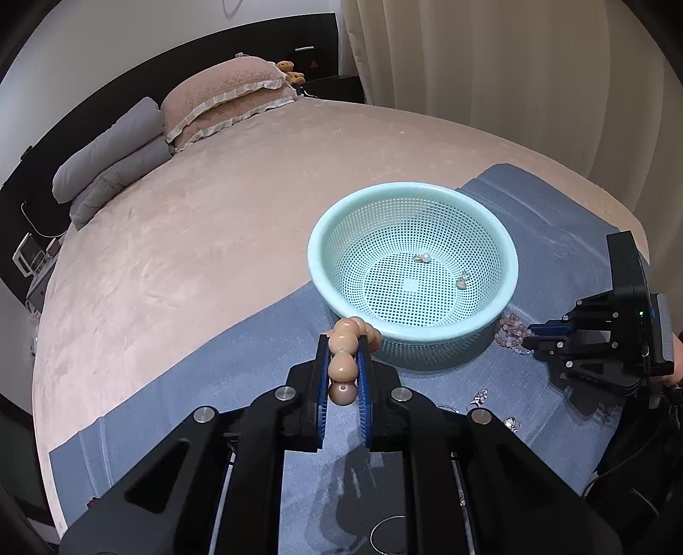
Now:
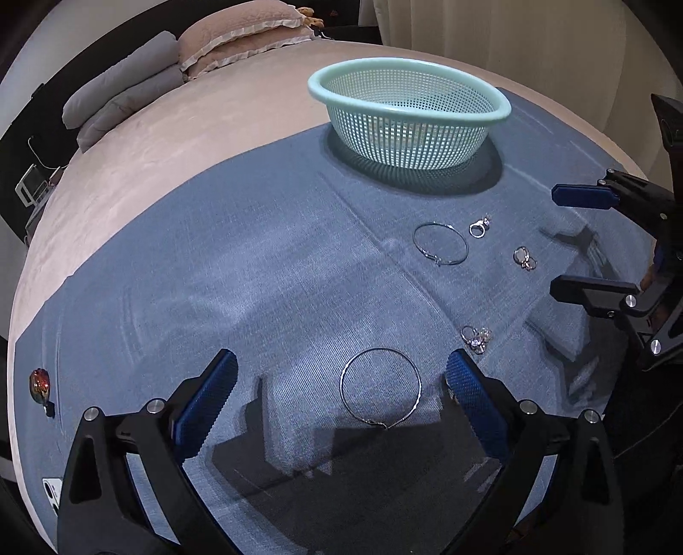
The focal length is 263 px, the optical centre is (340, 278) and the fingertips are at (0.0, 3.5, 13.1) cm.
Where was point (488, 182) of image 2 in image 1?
[486, 337]
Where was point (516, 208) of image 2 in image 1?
[511, 367]
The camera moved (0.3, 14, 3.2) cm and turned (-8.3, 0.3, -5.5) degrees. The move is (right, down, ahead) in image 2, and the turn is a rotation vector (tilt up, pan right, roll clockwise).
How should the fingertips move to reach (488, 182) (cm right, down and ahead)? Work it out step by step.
In image 1: (486, 337)
Lens distortion: too large to triangulate
Estimated depth ≈ 22.1 cm
Right of the camera ≈ 14.8 cm
Down from the camera ≈ -9.6 cm
From the fingertips = (right, down, depth) − fingertips = (14.8, -9.6, 22.1) − (0.0, 3.5, 13.1) = (14.8, -13.1, 9.0) cm
Between the fingers? no
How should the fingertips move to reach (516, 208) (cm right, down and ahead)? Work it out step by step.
In image 1: (511, 367)
Lens distortion: too large to triangulate
Estimated depth ≈ 19.9 cm
Right of the camera ≈ 16.4 cm
Down from the camera ≈ -6.5 cm
From the fingertips = (right, down, depth) − fingertips = (16.4, -6.5, 19.9) − (0.0, 3.5, 13.1) = (16.4, -10.0, 6.8) cm
Between the fingers? no
